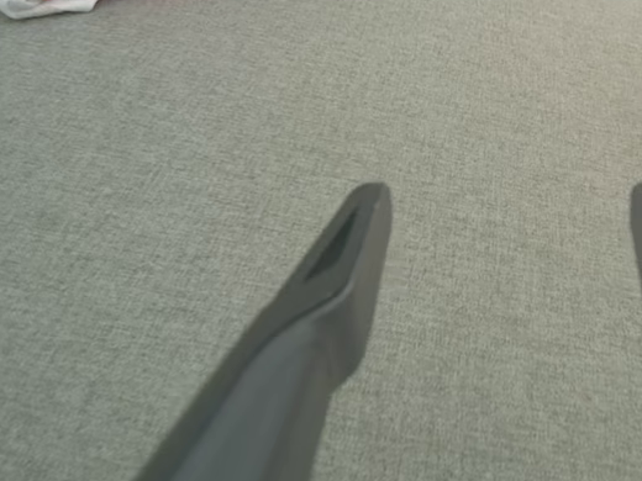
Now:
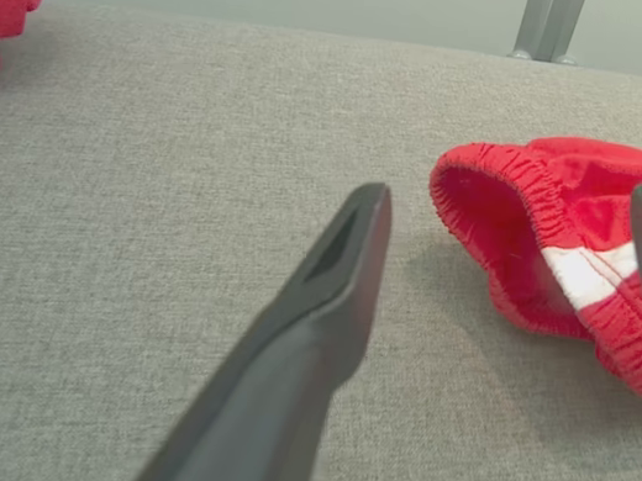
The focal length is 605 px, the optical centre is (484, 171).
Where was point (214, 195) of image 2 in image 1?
[450, 55]
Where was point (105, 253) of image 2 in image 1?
[372, 79]
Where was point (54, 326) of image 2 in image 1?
[339, 118]
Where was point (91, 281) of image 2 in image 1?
[363, 95]
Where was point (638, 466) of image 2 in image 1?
out of view
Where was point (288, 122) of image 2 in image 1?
[506, 16]
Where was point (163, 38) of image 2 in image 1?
out of view
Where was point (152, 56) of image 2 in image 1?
out of view
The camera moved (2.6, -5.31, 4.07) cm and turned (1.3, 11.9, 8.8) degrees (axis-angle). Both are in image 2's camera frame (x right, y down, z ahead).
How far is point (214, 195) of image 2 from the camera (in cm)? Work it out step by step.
In image 1: (450, 55)
Lens distortion: small
Corrected for the turn = (450, 55) rotated by (-1.3, -11.9, -8.8) degrees = (304, 82)
Parallax in y = 82 - 195 = -113 px
Pixels from centre = 82 - 171 = -89 px
Depth = (focal length · move down - pixels from centre · move ahead) / parallax = (605 · (-5.31) - (-89) · 4.07) / (-113) = (-3212.55 - (-362.23)) / (-113) = -2850.32 / (-113) = 25.2 cm
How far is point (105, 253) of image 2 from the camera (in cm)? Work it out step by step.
In image 1: (372, 79)
Lens distortion: small
Corrected for the turn = (372, 79) rotated by (-1.3, -11.9, -8.8) degrees = (223, 117)
Parallax in y = 117 - 253 = -136 px
Pixels from centre = 117 - 171 = -54 px
Depth = (focal length · move down - pixels from centre · move ahead) / parallax = (605 · (-5.31) - (-54) · 4.07) / (-136) = (-3212.55 - (-219.78)) / (-136) = -2992.77 / (-136) = 22.0 cm
